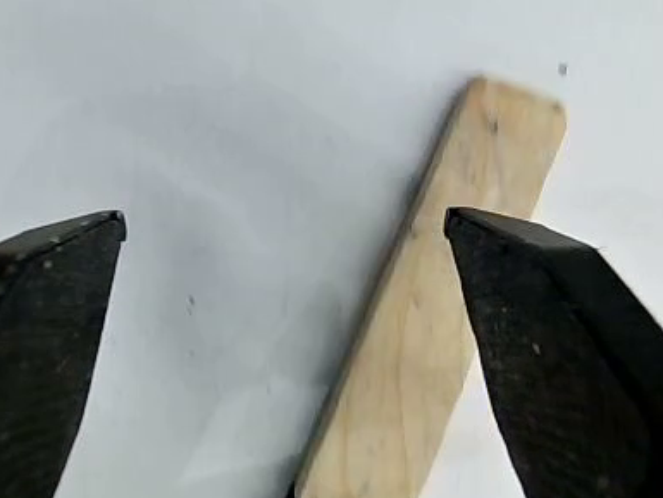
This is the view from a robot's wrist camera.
Distance of the surface at (508, 59) relative to the short crossbar at (438, 347), in centimeters? Answer in JSON. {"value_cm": 8.0}
distance camera the surface at (379, 357)
I need it in centimeters. Answer in JSON. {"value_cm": 13.3}
I want to know how far the surface at (436, 64) is from the camera. I need it in centimeters. Answer in JSON. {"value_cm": 14.4}
What's the distance from my viewpoint to the surface at (212, 233), in centimeters? Answer in JSON. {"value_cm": 13.5}
What's the z-distance of the short crossbar at (438, 347) from the camera, in centimeters? Answer in JSON. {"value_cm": 13.4}
Find the distance between the surface at (508, 59) and the camera. I need it in centimeters. Answer in JSON. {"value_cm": 14.7}
